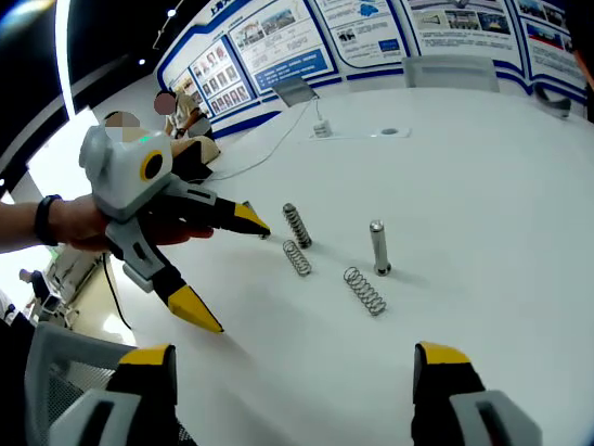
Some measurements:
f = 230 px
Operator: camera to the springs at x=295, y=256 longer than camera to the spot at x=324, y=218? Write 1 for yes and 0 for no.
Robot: 0
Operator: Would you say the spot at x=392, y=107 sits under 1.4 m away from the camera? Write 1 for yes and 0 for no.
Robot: 1
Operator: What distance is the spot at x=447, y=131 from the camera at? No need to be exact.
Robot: 0.37 m
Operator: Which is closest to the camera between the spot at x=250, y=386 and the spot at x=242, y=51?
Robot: the spot at x=250, y=386
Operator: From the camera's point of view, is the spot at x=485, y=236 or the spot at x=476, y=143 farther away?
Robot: the spot at x=476, y=143
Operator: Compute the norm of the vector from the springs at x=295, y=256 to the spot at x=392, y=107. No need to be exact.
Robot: 0.59 m
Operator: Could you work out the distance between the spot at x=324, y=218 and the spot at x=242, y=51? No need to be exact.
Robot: 2.96 m
